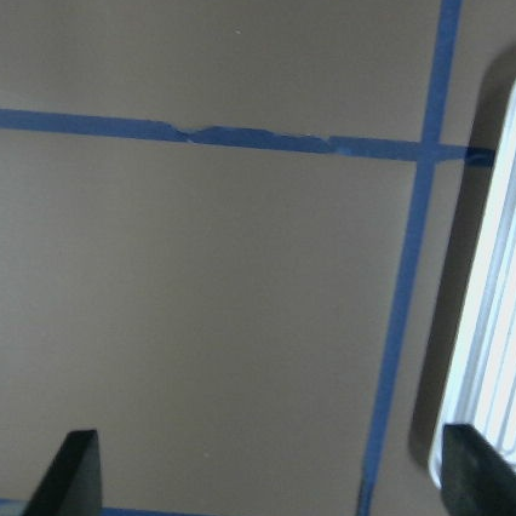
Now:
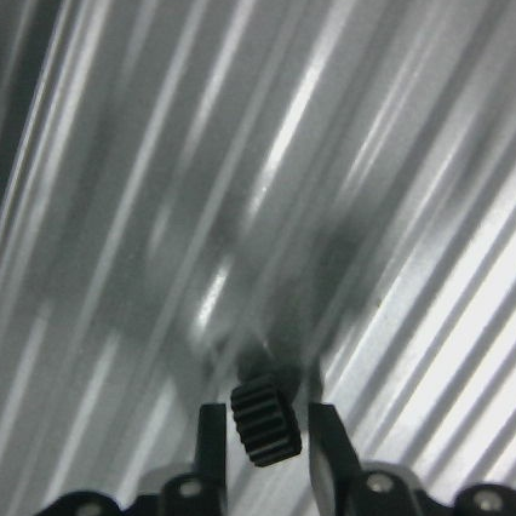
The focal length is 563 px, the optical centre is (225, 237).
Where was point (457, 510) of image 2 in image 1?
on the gripper
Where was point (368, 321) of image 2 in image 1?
out of view
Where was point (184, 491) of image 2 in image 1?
on the gripper
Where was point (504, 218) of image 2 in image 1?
out of view
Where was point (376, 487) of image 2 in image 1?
on the gripper
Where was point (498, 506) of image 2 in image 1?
on the gripper
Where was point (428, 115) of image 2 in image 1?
out of view
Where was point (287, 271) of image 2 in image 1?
out of view
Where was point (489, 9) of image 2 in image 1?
out of view
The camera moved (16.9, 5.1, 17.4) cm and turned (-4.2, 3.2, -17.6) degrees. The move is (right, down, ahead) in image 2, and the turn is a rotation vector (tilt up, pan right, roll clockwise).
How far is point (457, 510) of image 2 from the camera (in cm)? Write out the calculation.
Same point in image 1: it moves with the camera, so can't triangulate
Estimated depth ≈ 10.2 cm
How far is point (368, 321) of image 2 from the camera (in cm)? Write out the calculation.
Same point in image 1: out of view, so can't triangulate
Estimated depth ≈ 14.8 cm
